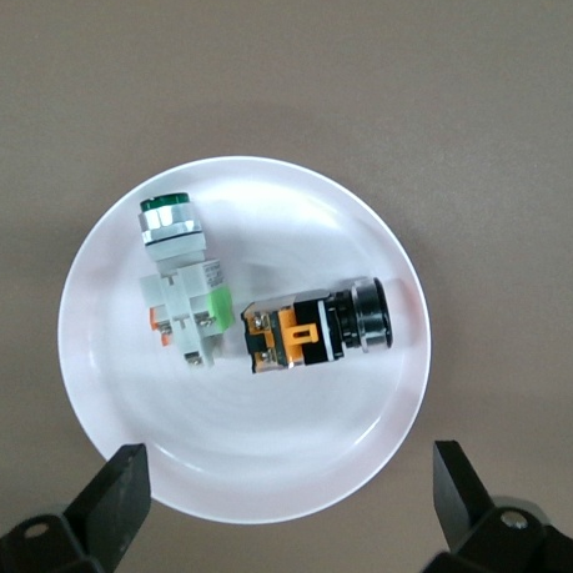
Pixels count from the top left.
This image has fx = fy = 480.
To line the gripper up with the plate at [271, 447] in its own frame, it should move 1.6 centimetres left and 4.5 centimetres down.
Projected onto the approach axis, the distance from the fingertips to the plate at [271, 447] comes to 9.3 centimetres.
